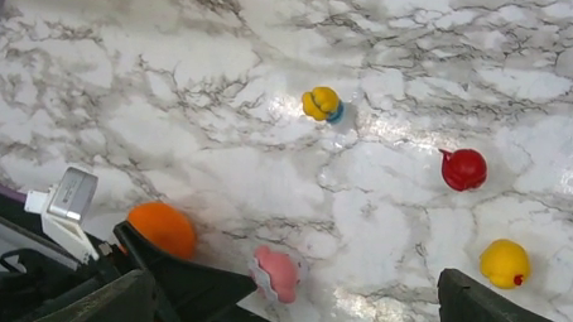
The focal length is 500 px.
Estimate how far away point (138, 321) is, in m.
0.136
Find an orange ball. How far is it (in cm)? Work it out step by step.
Position in the image: (160, 222)
Edges: (136, 207), (195, 246)
Size in pixels = √((195 - 136)² + (246 - 207)²) = 71 px
Physical size ≈ 7.0 cm
Depth = focal length · physical size / size in pixels = 500 · 7.0 / 71 = 49.3 cm
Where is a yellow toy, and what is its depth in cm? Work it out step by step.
Position in the image: (505, 260)
Edges: (489, 246), (522, 280)
Size in pixels = √((522 - 489)² + (280 - 246)²) = 47 px
Physical size ≈ 3.6 cm
Depth = focal length · physical size / size in pixels = 500 · 3.6 / 47 = 38.3 cm
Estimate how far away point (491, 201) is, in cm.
43.5
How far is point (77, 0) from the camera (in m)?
0.608
